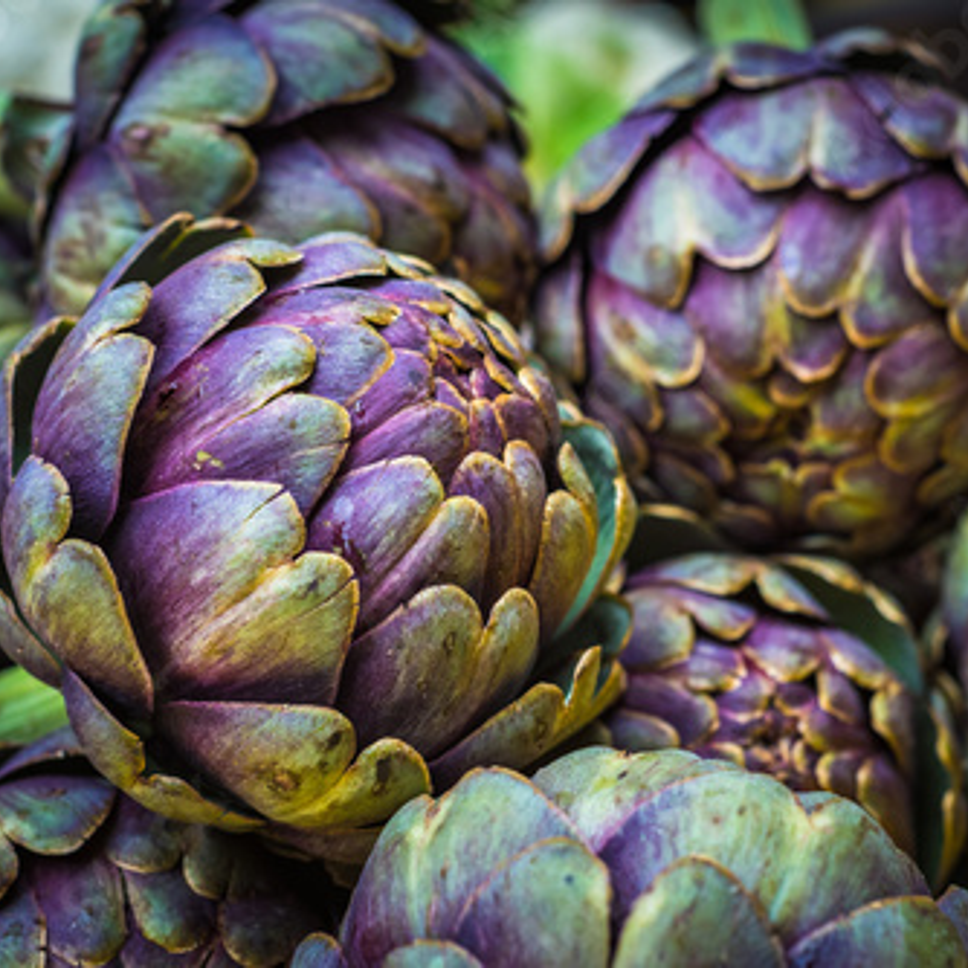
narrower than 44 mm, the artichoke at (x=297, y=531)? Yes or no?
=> No.
